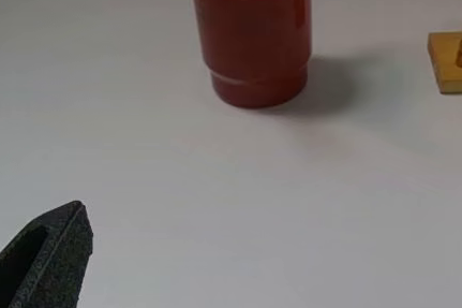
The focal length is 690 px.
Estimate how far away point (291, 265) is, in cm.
38.3
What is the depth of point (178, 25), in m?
0.571
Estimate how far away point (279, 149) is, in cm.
45.4
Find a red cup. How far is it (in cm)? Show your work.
Location: (252, 20)
Edges: (199, 33), (310, 11)
Apparent size = √((310 − 199)² + (33 − 11)²) = 113 px
True size ≈ 7.4 cm
Distance from the camera = focal length × true size / apparent size = 690 × 7.4 / 113 = 45.2 cm
